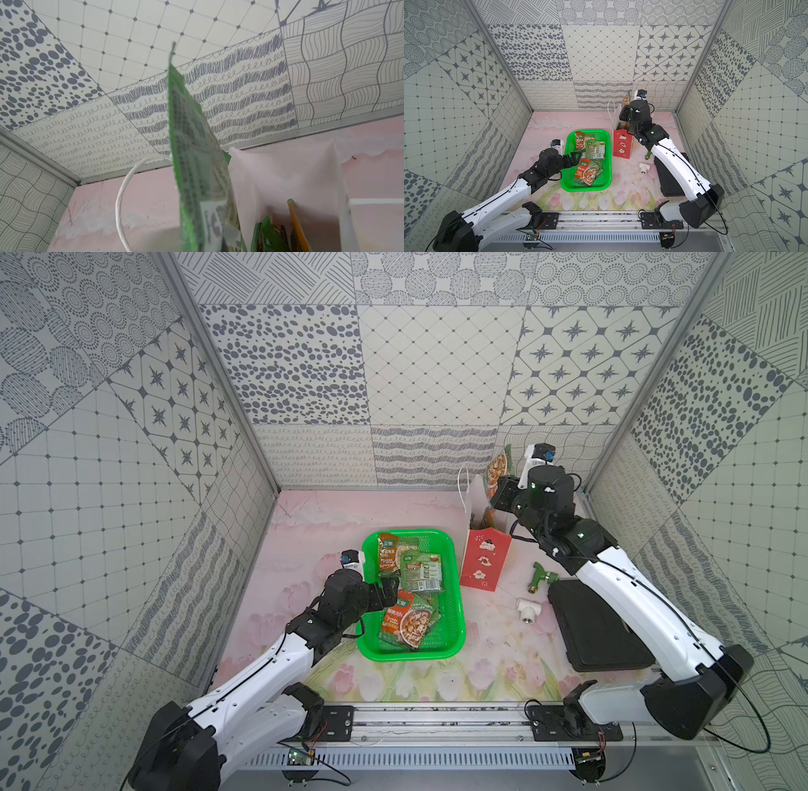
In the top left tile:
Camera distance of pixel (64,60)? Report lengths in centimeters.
47.2 centimeters
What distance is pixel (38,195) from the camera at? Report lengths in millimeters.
725 millimeters
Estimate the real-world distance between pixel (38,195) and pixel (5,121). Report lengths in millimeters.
245 millimeters
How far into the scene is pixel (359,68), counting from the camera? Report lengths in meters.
0.433 meters
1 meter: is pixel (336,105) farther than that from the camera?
no
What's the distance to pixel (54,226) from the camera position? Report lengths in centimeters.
74.9 centimeters
